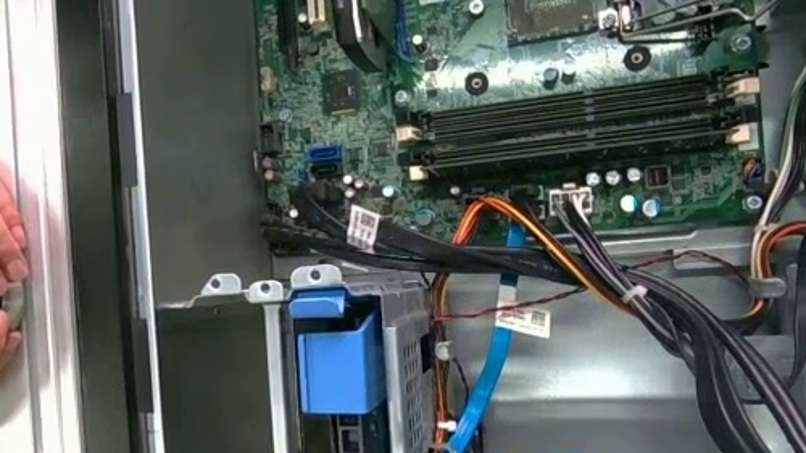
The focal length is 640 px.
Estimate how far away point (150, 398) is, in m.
0.216
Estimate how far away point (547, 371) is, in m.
0.336
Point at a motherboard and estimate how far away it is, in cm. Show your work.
Position in the image: (537, 45)
Edges: (260, 62), (761, 62)
Span in pixels = 761 - 260 = 501 px
Physical span ≈ 24.8 cm
Distance from the camera = focal length * physical span / span in pixels = 640 * 24.8 / 501 = 31.7 cm
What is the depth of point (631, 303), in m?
0.253
